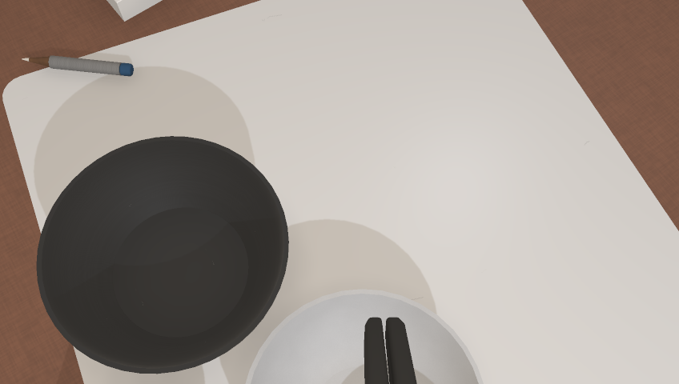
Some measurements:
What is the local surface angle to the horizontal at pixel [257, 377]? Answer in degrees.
67

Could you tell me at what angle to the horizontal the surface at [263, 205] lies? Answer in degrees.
68

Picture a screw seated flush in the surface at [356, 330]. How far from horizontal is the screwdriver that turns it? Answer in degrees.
45

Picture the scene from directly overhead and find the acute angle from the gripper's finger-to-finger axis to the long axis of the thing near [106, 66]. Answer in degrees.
5

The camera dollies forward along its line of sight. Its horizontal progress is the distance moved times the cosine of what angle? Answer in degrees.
67

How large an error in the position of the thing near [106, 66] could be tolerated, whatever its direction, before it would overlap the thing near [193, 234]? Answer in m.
0.105

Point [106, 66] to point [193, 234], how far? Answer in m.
0.160

